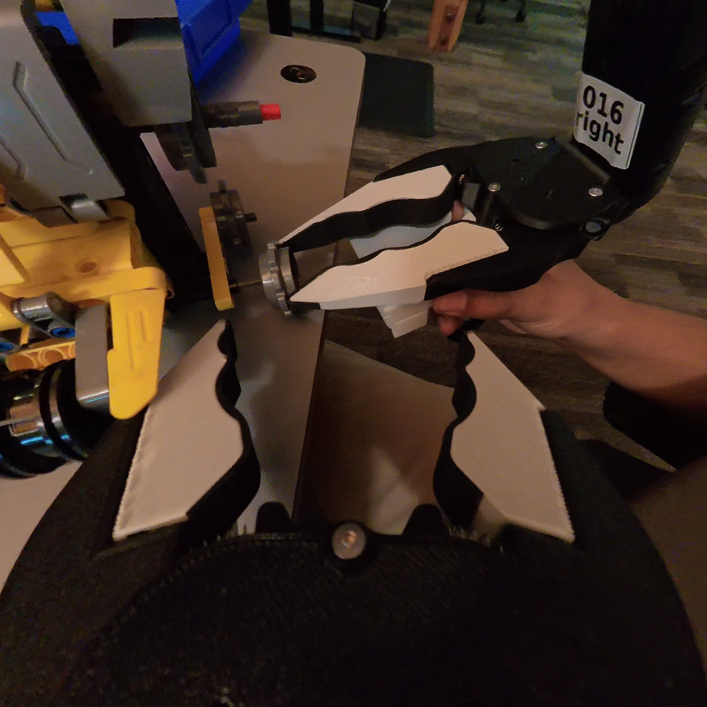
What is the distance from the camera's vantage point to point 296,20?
1939 millimetres

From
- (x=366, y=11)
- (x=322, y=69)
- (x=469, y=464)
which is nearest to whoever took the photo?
(x=469, y=464)

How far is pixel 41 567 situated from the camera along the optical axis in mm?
52

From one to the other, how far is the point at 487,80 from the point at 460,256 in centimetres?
256.1

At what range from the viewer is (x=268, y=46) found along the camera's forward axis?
0.311 metres

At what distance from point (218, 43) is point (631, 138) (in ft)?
1.122

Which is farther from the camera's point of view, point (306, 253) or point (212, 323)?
point (306, 253)

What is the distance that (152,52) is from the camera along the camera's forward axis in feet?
0.237

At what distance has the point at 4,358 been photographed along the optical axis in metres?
0.082

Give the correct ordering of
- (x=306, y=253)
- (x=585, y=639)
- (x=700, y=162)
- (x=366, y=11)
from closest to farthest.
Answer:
(x=585, y=639) < (x=306, y=253) < (x=700, y=162) < (x=366, y=11)

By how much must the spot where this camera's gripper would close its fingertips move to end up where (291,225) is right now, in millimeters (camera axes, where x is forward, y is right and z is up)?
(55, -43, 75)

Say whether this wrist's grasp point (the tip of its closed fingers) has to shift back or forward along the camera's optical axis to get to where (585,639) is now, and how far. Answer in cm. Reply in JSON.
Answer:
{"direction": "back", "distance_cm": 11.1}

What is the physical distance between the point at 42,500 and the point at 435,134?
1973 millimetres

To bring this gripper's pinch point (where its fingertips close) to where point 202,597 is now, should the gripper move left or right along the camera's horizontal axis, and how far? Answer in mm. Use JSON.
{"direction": "left", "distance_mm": 23}

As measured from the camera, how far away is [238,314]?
174 mm

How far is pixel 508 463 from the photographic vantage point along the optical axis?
70 millimetres

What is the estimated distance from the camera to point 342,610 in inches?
1.74

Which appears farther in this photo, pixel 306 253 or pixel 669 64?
pixel 306 253

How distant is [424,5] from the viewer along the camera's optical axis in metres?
2.307

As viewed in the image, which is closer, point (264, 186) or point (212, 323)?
point (212, 323)

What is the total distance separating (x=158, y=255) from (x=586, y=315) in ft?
0.758

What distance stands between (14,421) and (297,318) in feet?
0.396

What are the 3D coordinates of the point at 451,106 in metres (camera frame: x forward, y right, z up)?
(1.709, 0.565, 1.422)

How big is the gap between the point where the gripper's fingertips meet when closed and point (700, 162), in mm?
2720

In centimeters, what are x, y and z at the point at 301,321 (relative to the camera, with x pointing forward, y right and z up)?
(17.5, -3.1, 1.9)

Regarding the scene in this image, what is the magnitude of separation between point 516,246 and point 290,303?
0.107 meters

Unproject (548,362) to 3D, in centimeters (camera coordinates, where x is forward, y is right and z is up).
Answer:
(102.5, 67.5, -3.2)
